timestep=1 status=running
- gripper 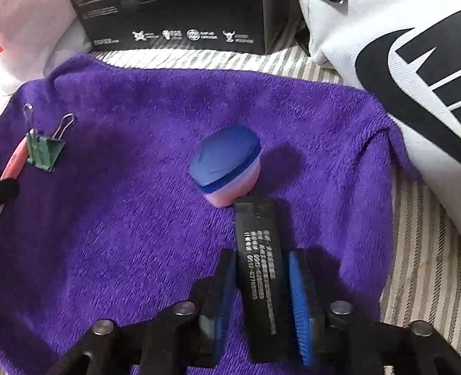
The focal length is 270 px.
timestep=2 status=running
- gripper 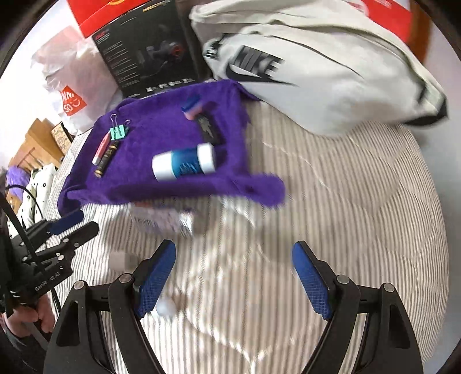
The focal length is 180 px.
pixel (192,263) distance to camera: 7 inches
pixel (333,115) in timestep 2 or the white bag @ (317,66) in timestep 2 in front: The white bag @ (317,66) in timestep 2
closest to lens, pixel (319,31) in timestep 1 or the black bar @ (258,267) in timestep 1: The black bar @ (258,267) in timestep 1
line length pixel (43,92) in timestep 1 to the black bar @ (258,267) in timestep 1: 9 inches
